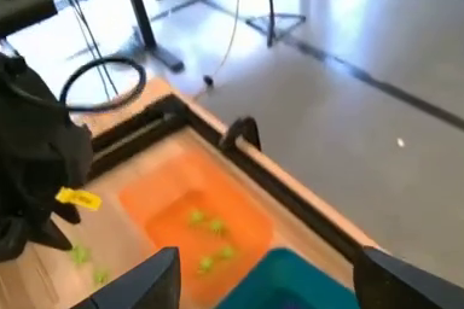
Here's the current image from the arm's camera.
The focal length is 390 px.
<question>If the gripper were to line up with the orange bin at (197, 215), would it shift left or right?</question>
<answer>Left</answer>
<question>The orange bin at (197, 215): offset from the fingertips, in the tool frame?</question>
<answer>Left: 6.5 cm, then down: 16.5 cm, then forward: 41.1 cm</answer>
